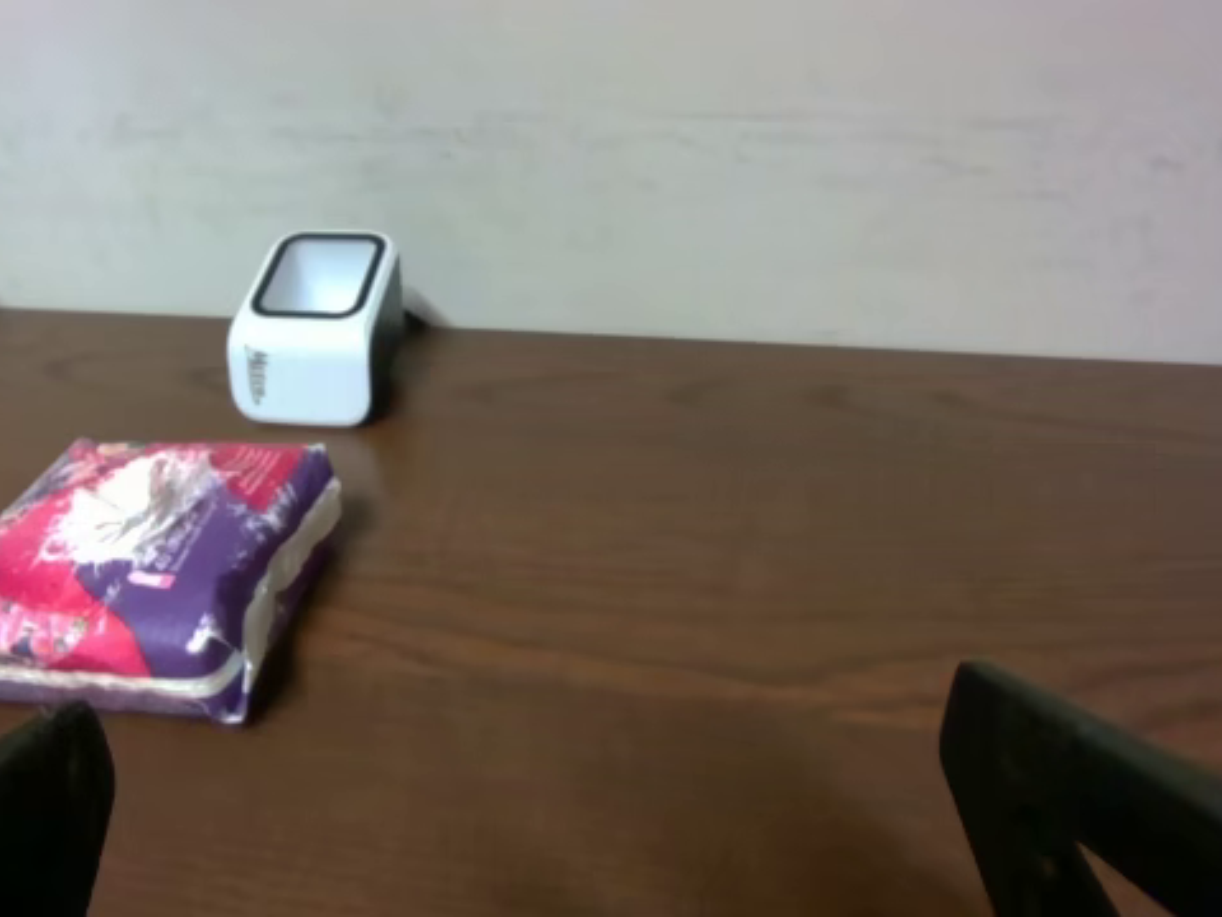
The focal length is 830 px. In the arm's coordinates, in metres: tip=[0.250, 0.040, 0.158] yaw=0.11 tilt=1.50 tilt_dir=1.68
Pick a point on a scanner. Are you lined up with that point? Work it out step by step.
Scanner: at (314, 327)
Going straight down, the gripper lands: below the image
Gap right in the image ≈ -0.113 m
Gap up in the image ≈ 0.384 m
Image right, in the arm's axes = (cos(yaw), sin(yaw)) = (cos(0.11), sin(0.11)) = (0.994, 0.110)
Image up, in the arm's axes = (-sin(yaw), cos(yaw)) = (-0.110, 0.994)
Move = gap right · image right + gap up · image up = -0.113 · (0.994, 0.110) + 0.384 · (-0.110, 0.994) = (-0.155, 0.369) m
Goal = tip + move = (0.250, 0.040) + (-0.155, 0.369) = (0.095, 0.409) m
Distance to move = √((-0.155)² + 0.369²) = 0.400 m
Lined up (within 0.02 m)? 0.400 ≥ 0.02, so no
